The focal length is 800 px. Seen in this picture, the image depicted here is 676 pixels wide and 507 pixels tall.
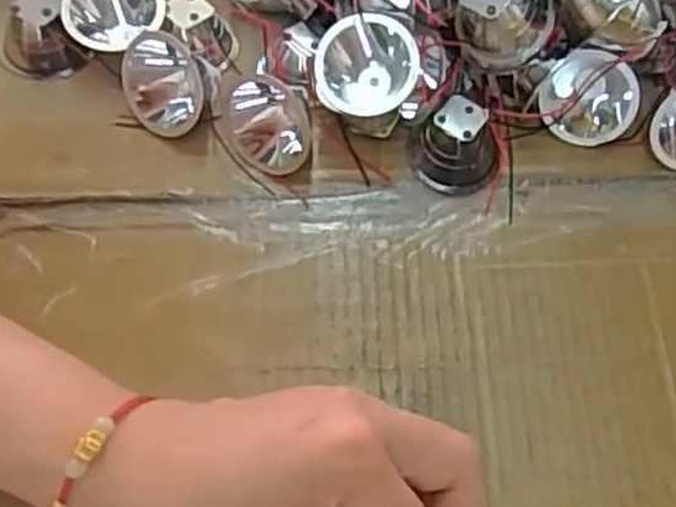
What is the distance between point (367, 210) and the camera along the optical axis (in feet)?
1.151

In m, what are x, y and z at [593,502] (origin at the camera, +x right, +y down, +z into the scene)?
(0.096, 0.094, 0.290)

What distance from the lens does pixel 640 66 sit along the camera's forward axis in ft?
1.174

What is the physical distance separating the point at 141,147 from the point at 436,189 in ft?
0.430

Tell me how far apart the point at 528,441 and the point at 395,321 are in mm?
72

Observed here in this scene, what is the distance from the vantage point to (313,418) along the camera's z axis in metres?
0.235

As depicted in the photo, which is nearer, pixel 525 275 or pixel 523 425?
pixel 523 425

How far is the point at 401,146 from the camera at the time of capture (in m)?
0.365

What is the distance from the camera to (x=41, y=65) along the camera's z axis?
0.373 metres

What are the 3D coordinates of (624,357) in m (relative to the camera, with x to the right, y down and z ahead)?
(0.118, 0.043, 0.316)

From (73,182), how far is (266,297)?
0.314 ft

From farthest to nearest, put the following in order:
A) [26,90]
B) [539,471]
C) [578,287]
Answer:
[26,90] > [578,287] > [539,471]

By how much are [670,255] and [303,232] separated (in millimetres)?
160

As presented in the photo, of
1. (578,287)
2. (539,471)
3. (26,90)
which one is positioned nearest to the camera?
(539,471)

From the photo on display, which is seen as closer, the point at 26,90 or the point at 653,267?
the point at 653,267

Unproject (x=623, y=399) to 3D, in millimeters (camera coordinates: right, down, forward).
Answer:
(115, 59, 309)

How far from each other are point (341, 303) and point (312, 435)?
4.36 inches

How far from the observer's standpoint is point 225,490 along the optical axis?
0.732ft

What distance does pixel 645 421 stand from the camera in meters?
0.304

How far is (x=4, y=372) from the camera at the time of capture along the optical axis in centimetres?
24.7

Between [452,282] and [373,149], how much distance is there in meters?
0.073

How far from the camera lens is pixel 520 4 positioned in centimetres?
32.3
